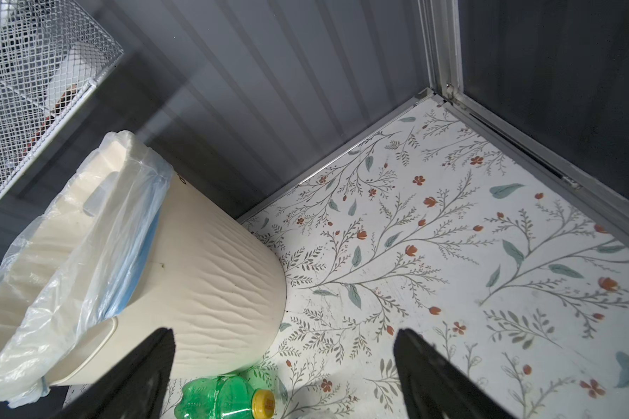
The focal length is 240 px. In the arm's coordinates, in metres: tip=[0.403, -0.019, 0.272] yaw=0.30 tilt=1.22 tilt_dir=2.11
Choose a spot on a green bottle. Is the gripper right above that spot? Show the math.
Green bottle: at (220, 399)
Where the gripper would land: (408, 384)
Offset right in the picture ≈ -0.231 m
Offset up in the picture ≈ -0.008 m
Picture right, in the arm's axes = (cos(yaw), sin(yaw)) = (cos(0.30), sin(0.30)) = (0.955, 0.296)
Picture up, in the arm's axes = (-sin(yaw), cos(yaw)) = (-0.296, 0.955)
Move = offset right × picture right + offset up × picture up = -0.231 × (0.955, 0.296) + (-0.008) × (-0.296, 0.955) = (-0.218, -0.076) m
Goal = tip + move = (0.403, -0.019) + (-0.218, -0.076) = (0.185, -0.095) m
Distance to move = √((-0.218)² + (-0.076)²) = 0.231 m
Lined up (within 0.02 m)? 0.231 ≥ 0.02, so no
